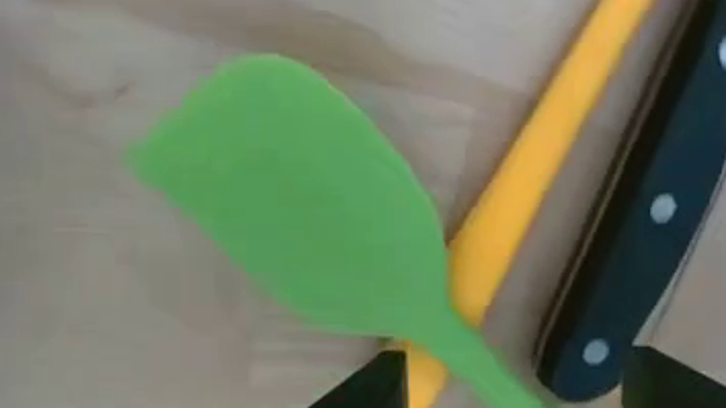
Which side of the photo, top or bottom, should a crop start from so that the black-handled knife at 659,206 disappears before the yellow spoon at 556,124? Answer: Bottom.
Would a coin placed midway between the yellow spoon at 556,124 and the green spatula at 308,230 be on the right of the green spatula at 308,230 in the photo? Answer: Yes.
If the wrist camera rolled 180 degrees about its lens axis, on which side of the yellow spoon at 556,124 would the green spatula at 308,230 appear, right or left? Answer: Right.
